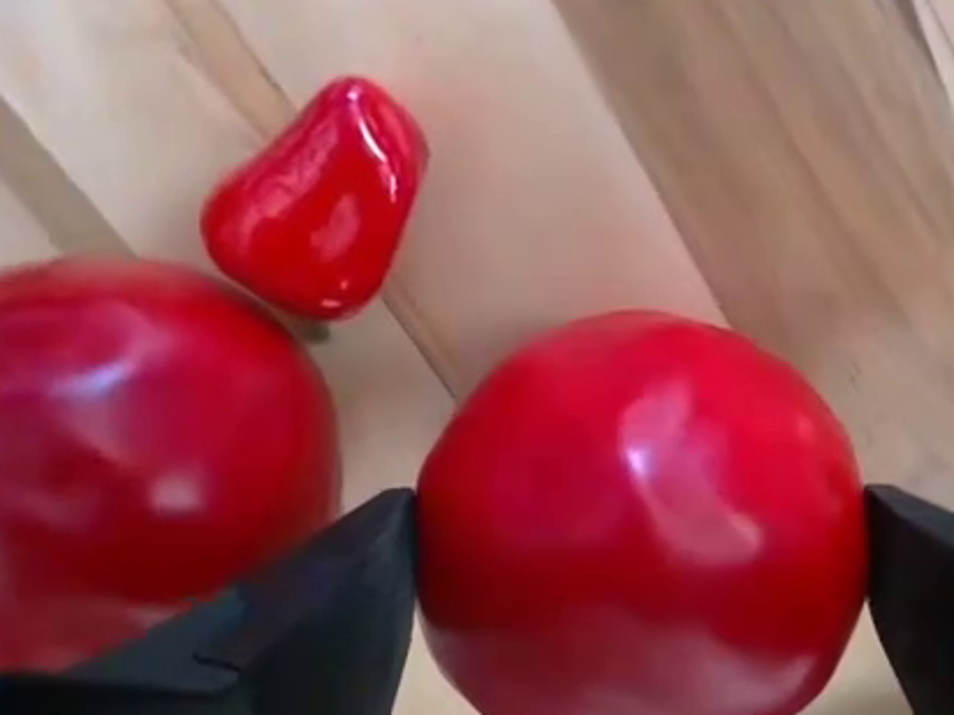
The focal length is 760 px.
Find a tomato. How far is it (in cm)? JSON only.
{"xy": [642, 519], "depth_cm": 8.9}
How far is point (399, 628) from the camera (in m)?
0.092
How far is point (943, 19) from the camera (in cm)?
10.5
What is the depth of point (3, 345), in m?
0.087
